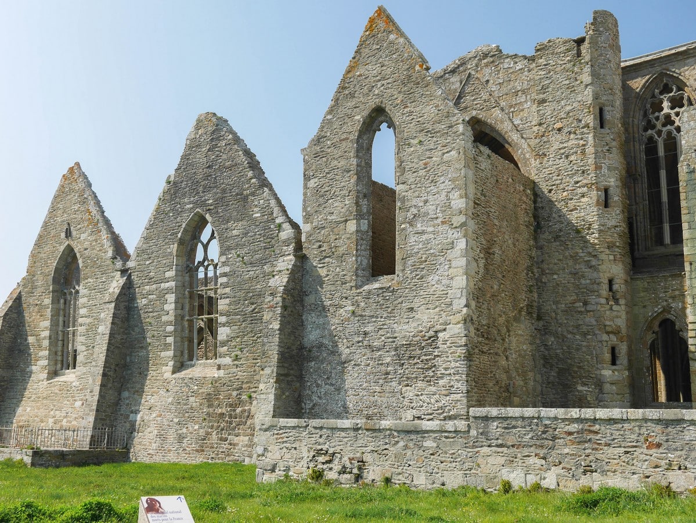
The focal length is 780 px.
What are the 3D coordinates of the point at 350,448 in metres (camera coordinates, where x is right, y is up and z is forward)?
(0.05, -3.09, 12.81)

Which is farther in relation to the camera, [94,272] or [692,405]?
[94,272]

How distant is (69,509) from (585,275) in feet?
36.4

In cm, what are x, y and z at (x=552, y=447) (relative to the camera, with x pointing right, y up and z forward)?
(286, -260, 1082)

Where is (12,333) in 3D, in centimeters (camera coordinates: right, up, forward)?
(-1020, -220, 2358)

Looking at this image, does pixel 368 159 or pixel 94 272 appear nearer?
pixel 368 159

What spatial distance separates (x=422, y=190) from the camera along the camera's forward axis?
15.5 metres

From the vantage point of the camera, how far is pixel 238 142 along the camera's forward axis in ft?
63.1

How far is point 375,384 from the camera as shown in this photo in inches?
600

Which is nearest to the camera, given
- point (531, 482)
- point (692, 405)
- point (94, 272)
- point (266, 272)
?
point (531, 482)

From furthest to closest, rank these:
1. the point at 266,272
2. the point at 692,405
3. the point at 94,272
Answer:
the point at 94,272 → the point at 266,272 → the point at 692,405

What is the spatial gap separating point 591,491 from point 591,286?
653 cm

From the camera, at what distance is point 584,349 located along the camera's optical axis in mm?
15742

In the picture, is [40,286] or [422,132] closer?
[422,132]

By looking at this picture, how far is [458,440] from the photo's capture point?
461 inches

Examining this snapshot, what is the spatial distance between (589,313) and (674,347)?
292 centimetres

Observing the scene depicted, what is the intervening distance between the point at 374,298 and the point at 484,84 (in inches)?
259

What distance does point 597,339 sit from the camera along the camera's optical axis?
51.3 feet

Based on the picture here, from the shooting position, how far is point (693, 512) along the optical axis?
8.53 m

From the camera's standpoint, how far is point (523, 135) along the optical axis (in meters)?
17.6

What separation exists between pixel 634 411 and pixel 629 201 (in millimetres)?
8121

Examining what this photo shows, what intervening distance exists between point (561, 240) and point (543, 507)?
8115 millimetres

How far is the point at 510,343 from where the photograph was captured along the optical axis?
50.8ft
